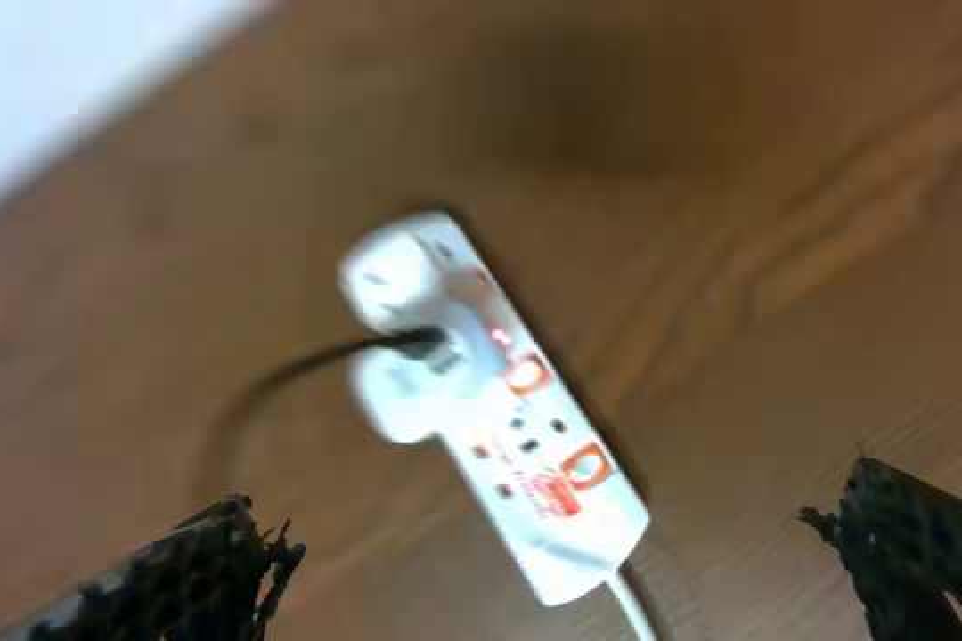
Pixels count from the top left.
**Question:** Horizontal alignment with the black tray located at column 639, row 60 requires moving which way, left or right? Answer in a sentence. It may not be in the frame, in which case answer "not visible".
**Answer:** not visible

**Question:** Find a socket. Give the pixel, then the depth in centimetres. It may not be in the frame, in which case answer "not visible".
**Answer:** column 497, row 437, 28.5 centimetres

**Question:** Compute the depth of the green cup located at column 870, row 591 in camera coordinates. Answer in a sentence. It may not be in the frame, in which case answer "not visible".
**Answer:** not visible

